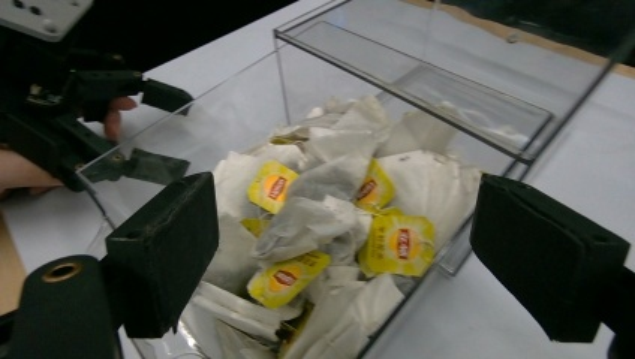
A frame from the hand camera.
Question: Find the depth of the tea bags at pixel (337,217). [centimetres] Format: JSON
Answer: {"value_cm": 14.2}

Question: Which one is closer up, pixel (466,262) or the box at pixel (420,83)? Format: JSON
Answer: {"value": "box at pixel (420,83)"}

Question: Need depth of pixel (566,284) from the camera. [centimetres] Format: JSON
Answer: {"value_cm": 6.4}

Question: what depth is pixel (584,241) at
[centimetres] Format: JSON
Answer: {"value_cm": 6.1}

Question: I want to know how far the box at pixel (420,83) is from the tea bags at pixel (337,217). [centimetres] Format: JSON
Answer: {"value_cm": 8.3}

